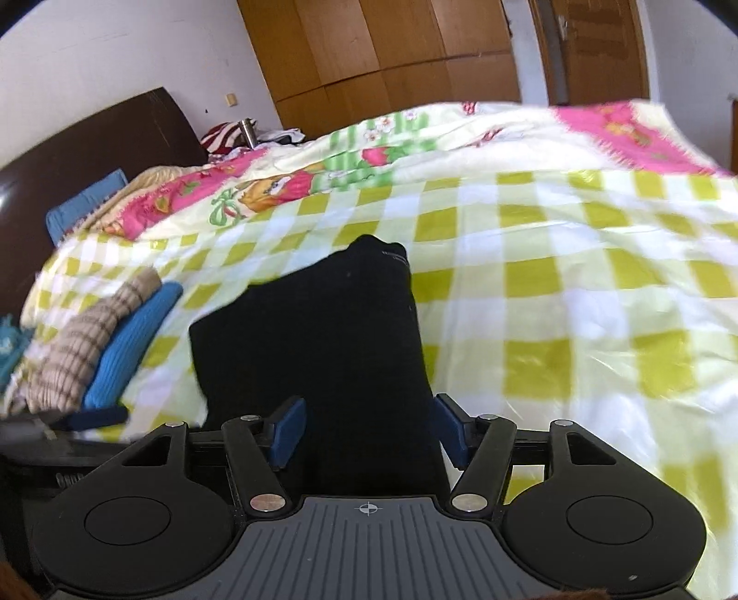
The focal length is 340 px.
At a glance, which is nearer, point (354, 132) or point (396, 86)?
point (354, 132)

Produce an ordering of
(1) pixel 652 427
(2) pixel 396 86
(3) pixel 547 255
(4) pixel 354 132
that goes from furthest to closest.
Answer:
(2) pixel 396 86, (4) pixel 354 132, (3) pixel 547 255, (1) pixel 652 427

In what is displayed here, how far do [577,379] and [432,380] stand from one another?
11.1 cm

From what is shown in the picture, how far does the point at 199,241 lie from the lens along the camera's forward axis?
0.654 meters

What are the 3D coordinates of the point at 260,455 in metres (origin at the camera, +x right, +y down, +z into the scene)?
(-0.026, 0.032, 0.072)

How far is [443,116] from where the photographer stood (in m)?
0.878

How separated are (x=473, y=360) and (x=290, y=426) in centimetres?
18.7

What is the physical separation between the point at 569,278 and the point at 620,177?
0.266m

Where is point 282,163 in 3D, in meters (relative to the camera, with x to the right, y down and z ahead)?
(-0.263, -0.447, 0.905)

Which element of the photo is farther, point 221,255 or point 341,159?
point 341,159

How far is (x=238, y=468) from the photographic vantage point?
0.066 meters

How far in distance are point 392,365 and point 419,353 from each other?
22 mm

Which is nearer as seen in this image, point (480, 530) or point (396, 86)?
point (480, 530)

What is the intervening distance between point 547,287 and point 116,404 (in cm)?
49.0

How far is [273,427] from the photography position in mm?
94

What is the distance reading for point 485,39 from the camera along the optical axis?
4.752 feet

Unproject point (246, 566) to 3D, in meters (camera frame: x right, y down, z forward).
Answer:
(-0.019, 0.038, 0.039)

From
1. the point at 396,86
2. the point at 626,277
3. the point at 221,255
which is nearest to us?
the point at 626,277

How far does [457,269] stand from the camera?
13.96 inches

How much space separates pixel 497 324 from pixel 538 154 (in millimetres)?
357

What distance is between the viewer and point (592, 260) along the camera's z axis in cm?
28.8

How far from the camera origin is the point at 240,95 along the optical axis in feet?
5.773

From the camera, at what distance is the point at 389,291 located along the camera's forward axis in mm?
273
